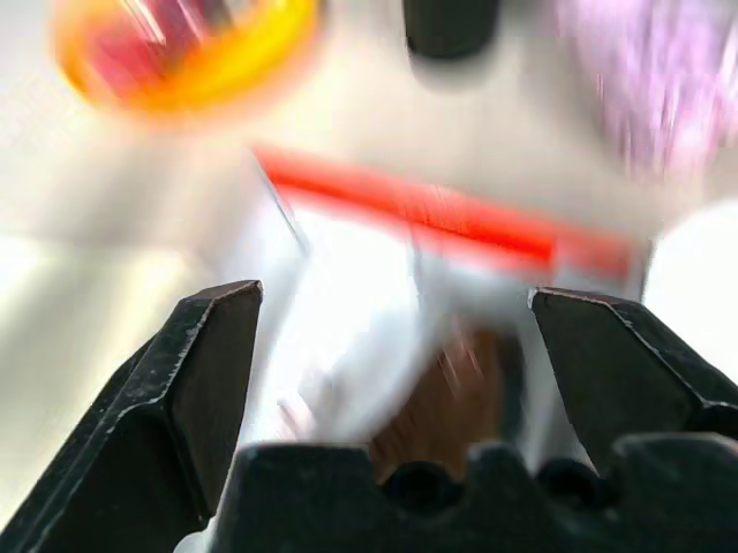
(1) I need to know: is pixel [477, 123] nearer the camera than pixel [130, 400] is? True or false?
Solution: False
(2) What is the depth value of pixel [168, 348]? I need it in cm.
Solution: 6.3
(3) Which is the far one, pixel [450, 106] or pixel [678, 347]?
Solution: pixel [450, 106]
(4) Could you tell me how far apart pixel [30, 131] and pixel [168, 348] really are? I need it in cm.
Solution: 37.6
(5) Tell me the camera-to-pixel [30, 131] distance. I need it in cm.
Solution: 34.1
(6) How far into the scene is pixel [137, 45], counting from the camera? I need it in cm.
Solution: 31.1
